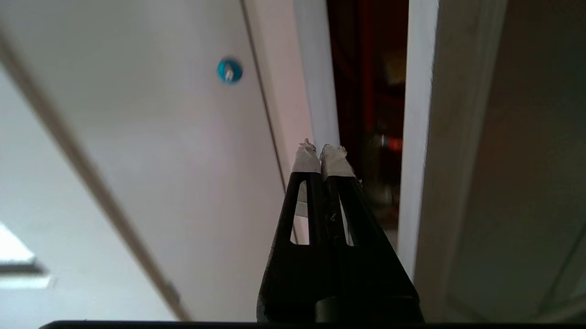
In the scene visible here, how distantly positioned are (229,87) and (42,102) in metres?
0.465

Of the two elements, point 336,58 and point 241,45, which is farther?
point 241,45

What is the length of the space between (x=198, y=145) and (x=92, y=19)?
0.325m

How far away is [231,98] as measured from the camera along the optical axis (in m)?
0.643

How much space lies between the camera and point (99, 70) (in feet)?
2.096

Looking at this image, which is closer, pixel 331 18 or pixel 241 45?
pixel 331 18

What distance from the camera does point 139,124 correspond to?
70.1 centimetres

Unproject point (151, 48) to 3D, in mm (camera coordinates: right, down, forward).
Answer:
(-295, -241, 603)

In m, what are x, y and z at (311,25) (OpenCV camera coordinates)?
(0.019, -0.157, 0.329)

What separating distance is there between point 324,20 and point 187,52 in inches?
15.00

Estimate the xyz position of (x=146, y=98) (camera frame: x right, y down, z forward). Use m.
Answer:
(-0.335, -0.152, 0.663)

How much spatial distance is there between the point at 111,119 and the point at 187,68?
0.248m

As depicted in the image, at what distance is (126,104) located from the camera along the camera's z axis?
677 mm

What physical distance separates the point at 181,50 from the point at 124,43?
0.398 feet

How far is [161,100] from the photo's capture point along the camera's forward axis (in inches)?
26.06

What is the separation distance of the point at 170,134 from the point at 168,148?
0.131ft

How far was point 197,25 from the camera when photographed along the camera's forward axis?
1.873 ft

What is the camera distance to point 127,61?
62.3 cm

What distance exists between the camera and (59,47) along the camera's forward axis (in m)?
0.620

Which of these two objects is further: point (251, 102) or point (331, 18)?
point (251, 102)

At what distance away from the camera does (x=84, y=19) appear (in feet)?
1.922
